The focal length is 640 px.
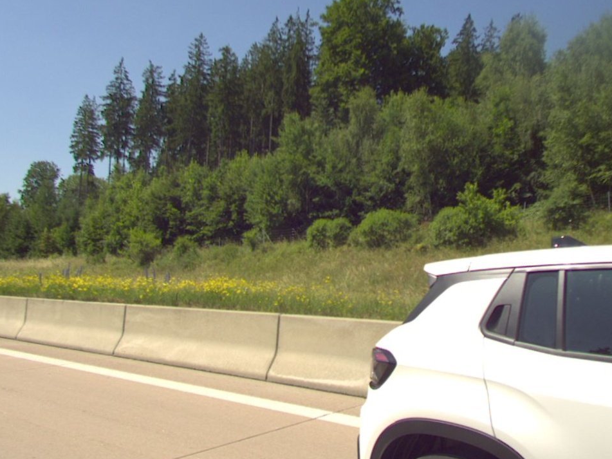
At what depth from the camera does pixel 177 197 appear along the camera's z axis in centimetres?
6129

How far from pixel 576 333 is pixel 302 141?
50.7 metres

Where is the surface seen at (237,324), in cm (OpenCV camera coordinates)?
(-92, 125, 860)

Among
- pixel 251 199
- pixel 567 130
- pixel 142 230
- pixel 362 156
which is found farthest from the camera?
pixel 142 230

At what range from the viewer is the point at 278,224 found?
51189mm

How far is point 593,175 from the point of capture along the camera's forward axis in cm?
3758

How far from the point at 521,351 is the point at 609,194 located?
3903 cm

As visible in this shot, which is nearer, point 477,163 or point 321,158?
point 477,163

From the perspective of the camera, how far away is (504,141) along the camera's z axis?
4637 centimetres

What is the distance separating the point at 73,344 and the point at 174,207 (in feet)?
173

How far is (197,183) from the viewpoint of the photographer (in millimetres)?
61802

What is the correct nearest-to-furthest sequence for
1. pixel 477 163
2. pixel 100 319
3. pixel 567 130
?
pixel 100 319 → pixel 567 130 → pixel 477 163

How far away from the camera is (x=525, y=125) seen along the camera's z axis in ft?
149

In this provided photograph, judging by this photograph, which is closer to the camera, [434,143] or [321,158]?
[434,143]

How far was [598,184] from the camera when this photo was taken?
37.4m

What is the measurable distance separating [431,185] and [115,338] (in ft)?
119

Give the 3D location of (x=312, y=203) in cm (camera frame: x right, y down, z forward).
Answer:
(57, -220, 5641)

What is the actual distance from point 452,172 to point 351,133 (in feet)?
36.5

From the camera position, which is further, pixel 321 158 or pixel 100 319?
pixel 321 158

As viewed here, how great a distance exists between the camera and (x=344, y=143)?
2080 inches

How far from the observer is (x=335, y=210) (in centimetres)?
5147

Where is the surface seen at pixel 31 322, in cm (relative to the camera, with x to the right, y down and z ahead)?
(-531, 175, 1238)

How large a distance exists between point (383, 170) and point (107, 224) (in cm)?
3489
